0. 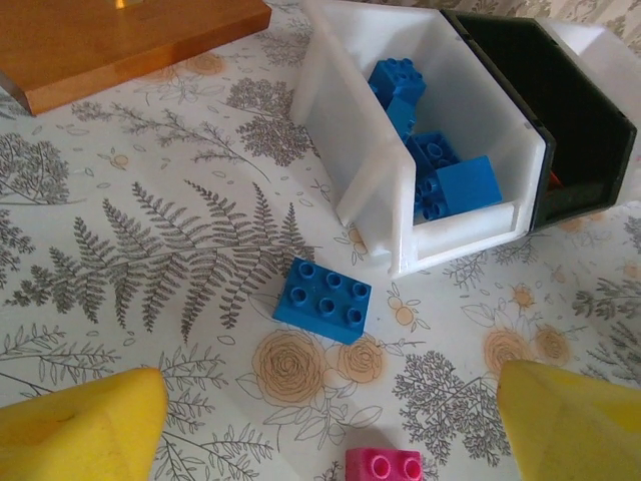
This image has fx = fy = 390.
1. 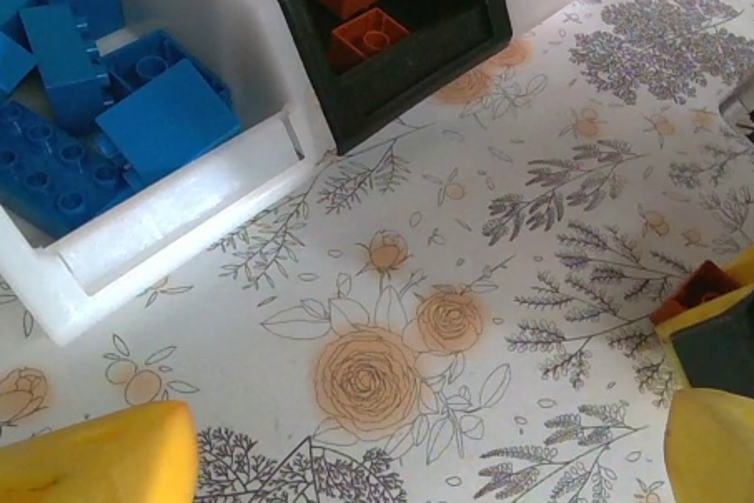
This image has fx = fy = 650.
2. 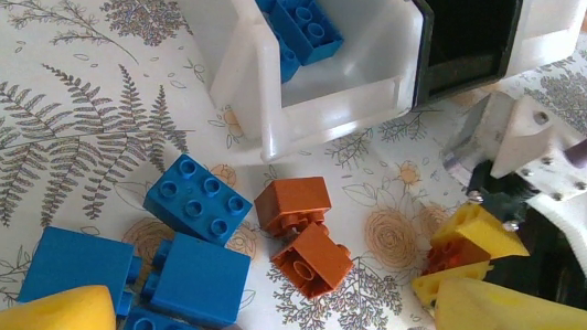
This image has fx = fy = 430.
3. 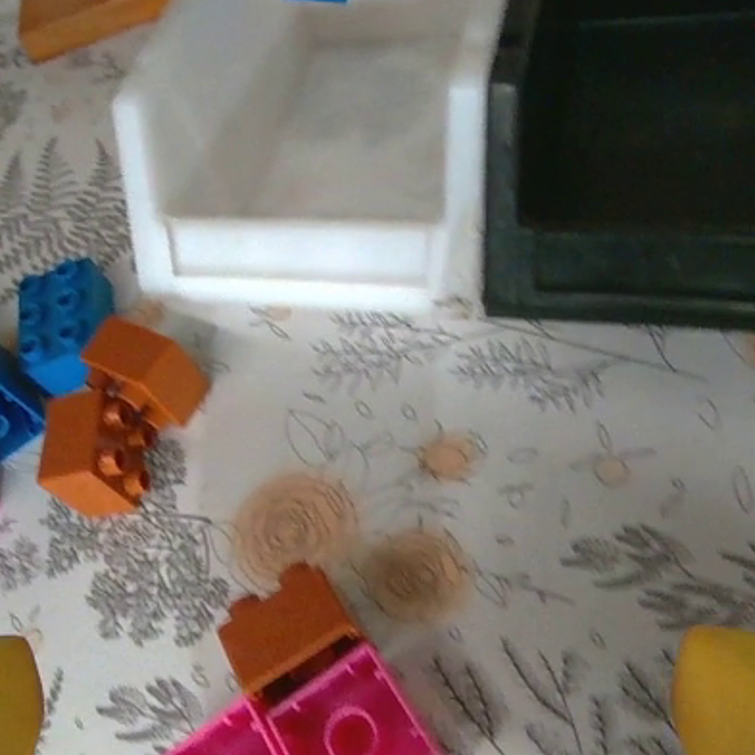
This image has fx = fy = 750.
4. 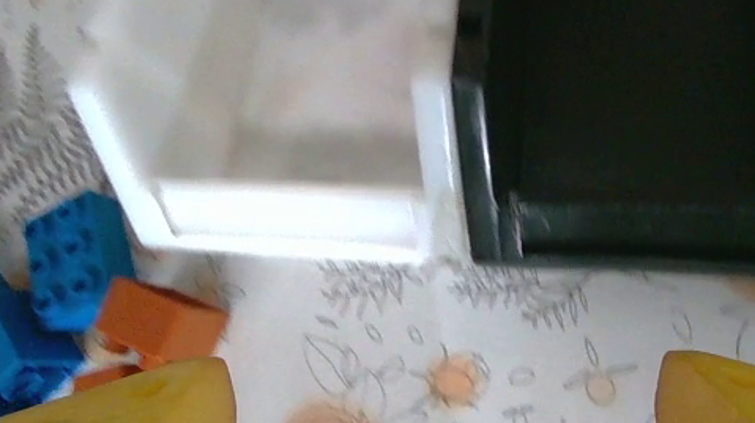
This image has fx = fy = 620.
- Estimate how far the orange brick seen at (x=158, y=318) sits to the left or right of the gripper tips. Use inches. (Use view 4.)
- 3.8 inches to the left
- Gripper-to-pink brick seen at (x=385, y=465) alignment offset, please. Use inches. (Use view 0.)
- 1.0 inches to the right, 3.8 inches down
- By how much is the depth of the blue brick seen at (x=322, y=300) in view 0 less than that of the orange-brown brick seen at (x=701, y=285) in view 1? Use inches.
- 2.6 inches
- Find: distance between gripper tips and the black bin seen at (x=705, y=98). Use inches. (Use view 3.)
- About 10.6 inches
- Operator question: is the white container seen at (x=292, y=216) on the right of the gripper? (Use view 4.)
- No
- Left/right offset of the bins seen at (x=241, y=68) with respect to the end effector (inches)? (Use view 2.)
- 0.6 inches to the left
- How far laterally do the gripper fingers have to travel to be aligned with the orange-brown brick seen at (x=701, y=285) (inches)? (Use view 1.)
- 4.6 inches to the right
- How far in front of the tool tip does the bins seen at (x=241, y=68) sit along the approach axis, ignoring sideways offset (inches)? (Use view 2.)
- About 6.3 inches
